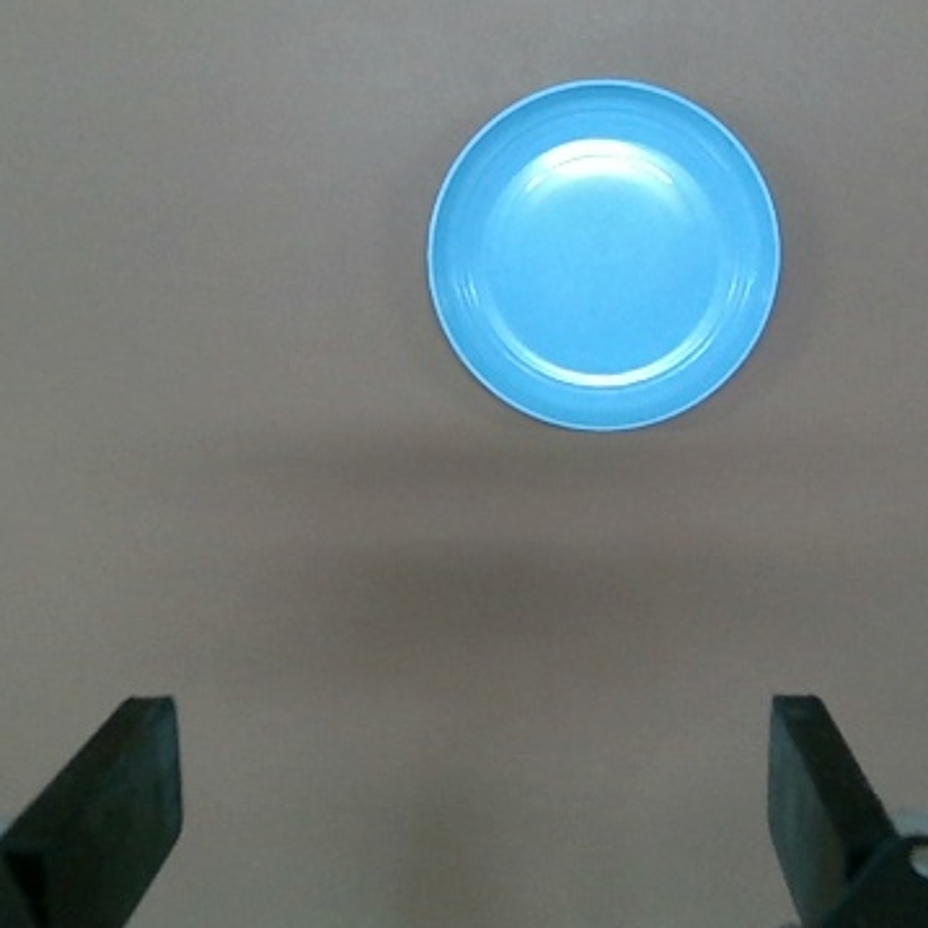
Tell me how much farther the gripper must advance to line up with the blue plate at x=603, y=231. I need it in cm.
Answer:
That'd be 42.4 cm.
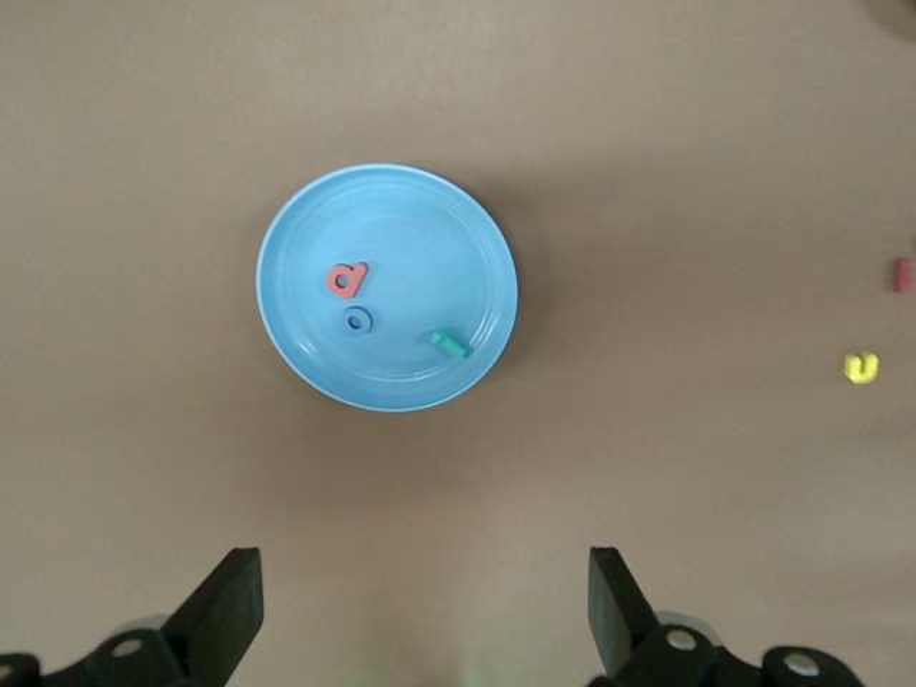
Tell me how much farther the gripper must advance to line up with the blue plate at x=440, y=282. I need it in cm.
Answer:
That'd be 28.2 cm.
